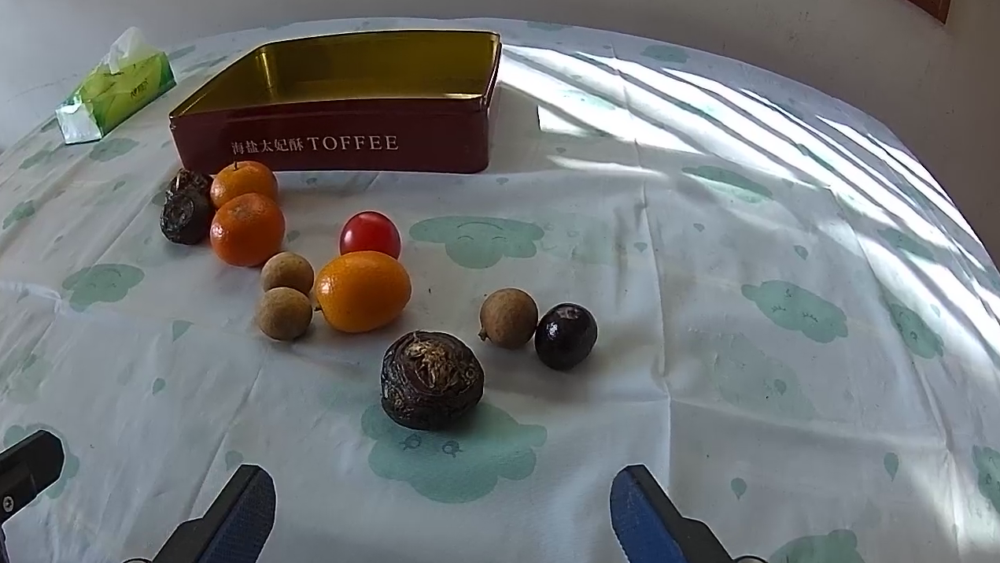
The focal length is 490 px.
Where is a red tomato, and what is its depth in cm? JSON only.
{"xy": [369, 234], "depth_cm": 22.1}
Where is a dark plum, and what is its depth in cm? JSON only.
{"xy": [565, 336], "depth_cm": 18.8}
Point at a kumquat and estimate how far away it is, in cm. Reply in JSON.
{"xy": [363, 291], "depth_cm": 19.6}
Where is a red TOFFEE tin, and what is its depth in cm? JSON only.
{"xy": [335, 146], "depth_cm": 29.4}
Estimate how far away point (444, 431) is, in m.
0.182
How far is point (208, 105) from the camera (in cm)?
34.2
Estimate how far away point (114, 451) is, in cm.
17.6
